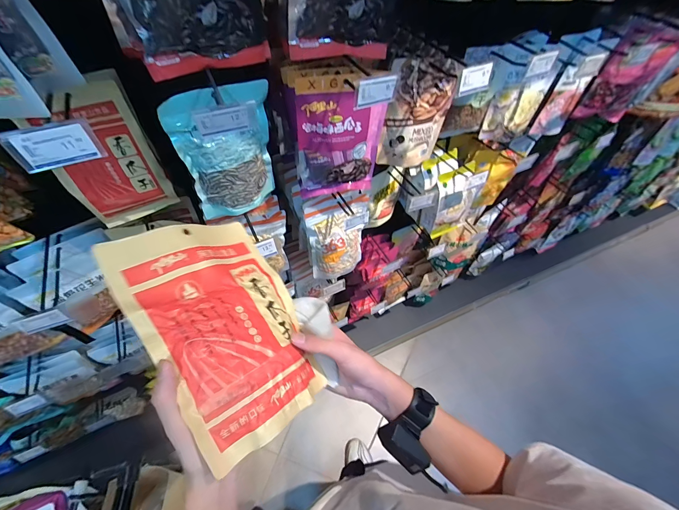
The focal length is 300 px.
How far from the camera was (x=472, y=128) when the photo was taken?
0.808 metres

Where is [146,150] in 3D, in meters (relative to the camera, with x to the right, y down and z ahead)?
(-0.338, -0.182, 0.532)

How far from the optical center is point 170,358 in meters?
0.294

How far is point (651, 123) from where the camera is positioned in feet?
3.478

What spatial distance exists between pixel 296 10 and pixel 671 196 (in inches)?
107.95

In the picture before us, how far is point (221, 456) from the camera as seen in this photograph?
0.283 meters

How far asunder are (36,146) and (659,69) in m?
1.350

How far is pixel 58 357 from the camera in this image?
0.769 meters

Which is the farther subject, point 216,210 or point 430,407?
point 216,210

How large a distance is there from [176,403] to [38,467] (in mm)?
1356

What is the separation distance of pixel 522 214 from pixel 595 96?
503 millimetres

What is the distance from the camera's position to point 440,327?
1.792 m

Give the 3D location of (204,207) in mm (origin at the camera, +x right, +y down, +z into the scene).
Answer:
(-275, -98, 621)

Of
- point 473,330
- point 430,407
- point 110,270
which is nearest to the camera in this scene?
point 110,270

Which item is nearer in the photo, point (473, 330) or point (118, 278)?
point (118, 278)

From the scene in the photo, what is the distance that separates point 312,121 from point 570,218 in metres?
1.684

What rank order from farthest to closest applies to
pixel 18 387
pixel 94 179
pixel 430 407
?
pixel 18 387 → pixel 94 179 → pixel 430 407

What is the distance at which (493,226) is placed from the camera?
1.324 meters

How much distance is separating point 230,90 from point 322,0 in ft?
0.616

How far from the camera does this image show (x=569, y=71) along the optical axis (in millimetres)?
746

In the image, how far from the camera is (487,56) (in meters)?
0.658

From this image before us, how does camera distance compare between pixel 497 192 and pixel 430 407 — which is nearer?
pixel 430 407

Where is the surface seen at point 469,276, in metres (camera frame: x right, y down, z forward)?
(0.723, 0.117, 1.695)
